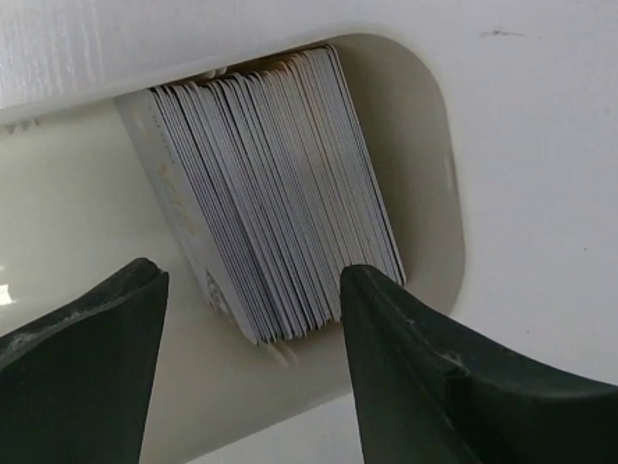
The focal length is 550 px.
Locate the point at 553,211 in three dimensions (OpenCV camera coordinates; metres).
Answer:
(0.127, -0.011, 0.296)

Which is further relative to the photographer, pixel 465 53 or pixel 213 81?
pixel 465 53

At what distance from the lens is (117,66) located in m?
0.186

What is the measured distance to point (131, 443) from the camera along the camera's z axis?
0.110 m

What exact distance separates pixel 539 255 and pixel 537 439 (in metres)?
0.266

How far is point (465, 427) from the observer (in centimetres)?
6.6

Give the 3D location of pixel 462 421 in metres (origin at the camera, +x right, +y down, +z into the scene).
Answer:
(0.018, 0.022, 0.067)

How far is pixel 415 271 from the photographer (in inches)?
7.58

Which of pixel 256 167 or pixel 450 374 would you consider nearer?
pixel 450 374

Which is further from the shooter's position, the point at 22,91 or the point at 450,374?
the point at 22,91

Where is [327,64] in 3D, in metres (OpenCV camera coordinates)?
(0.005, -0.049, 0.159)

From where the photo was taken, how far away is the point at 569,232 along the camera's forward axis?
1.003ft

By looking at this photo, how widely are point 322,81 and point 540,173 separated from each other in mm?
170

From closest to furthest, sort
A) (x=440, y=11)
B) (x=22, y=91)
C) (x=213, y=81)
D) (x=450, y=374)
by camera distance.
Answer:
1. (x=450, y=374)
2. (x=213, y=81)
3. (x=22, y=91)
4. (x=440, y=11)

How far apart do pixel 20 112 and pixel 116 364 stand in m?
0.119

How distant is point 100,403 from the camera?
0.088m

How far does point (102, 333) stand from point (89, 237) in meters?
0.118

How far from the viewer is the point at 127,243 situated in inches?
7.95

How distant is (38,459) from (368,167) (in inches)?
5.01

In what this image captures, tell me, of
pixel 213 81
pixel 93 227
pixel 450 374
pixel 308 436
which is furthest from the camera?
pixel 308 436

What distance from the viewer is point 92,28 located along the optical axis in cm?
18.0

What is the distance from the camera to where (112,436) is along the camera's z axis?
9.5cm

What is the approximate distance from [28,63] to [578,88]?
10.07 inches
